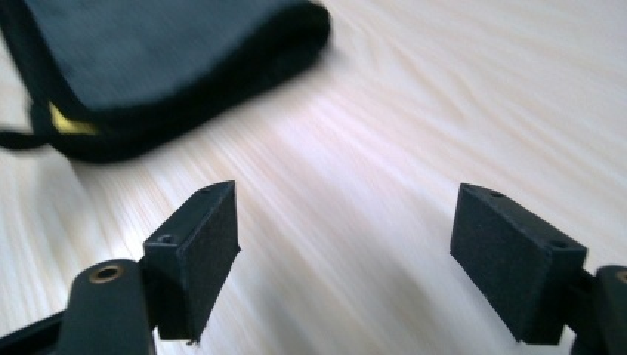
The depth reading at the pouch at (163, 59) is 7.1 inches.
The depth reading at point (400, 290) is 4.6 inches.
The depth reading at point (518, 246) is 2.8 inches.
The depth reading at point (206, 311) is 2.9 inches.
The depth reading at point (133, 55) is 7.2 inches.
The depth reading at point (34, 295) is 4.6 inches.
